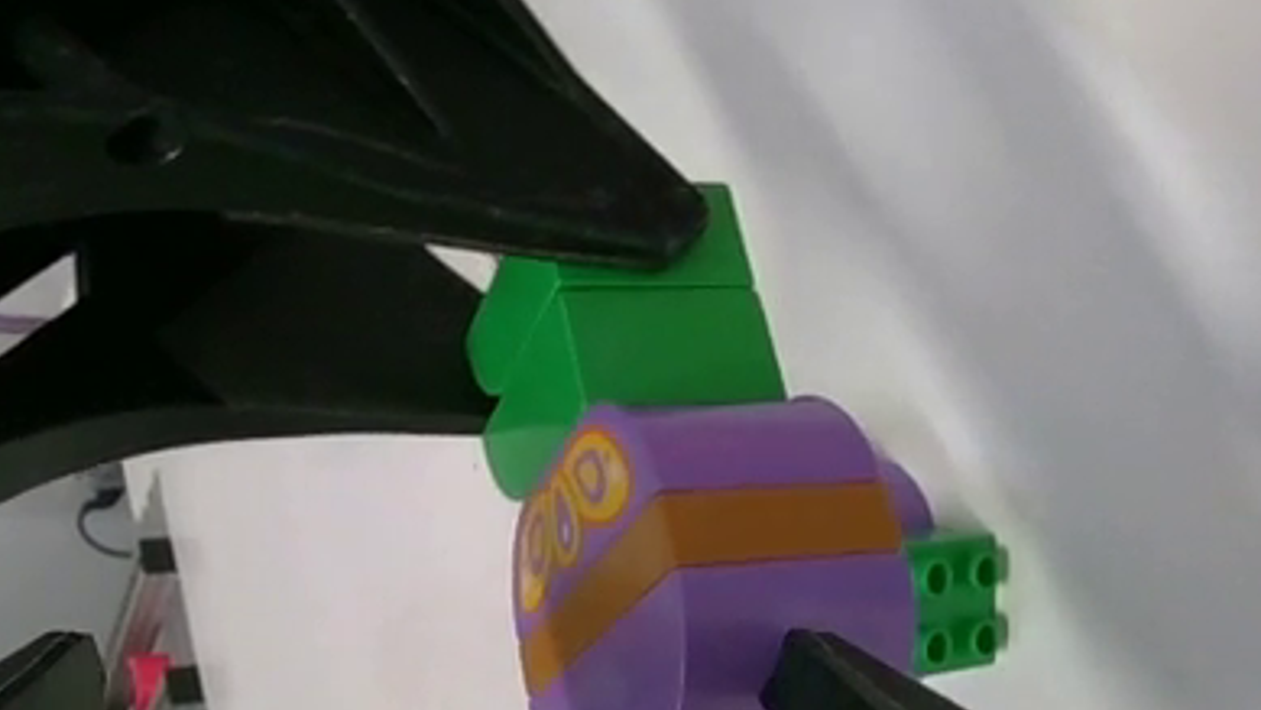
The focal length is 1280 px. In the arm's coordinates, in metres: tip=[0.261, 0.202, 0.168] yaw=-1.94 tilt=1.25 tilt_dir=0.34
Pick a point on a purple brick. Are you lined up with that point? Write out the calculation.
Purple brick: at (669, 688)
Where the gripper would land if lowered straight down: (618, 645)
Gap right in the picture ≈ 0.012 m
Gap up in the picture ≈ -0.004 m
Picture right, in the arm's axes = (cos(yaw), sin(yaw)) = (cos(-1.94), sin(-1.94)) = (-0.361, -0.933)
Picture up, in the arm's axes = (-sin(yaw), cos(yaw)) = (0.933, -0.361)
Move = gap right × picture right + gap up × picture up = 0.012 × (-0.361, -0.933) + (-0.004) × (0.933, -0.361) = (-0.008, -0.010) m
Target = tip + move = (0.261, 0.202) + (-0.008, -0.010) = (0.253, 0.192) m
Distance to move = √((-0.008)² + (-0.010)²) = 0.013 m
Lined up (within 0.02 m)? 0.013 < 0.02, so yes
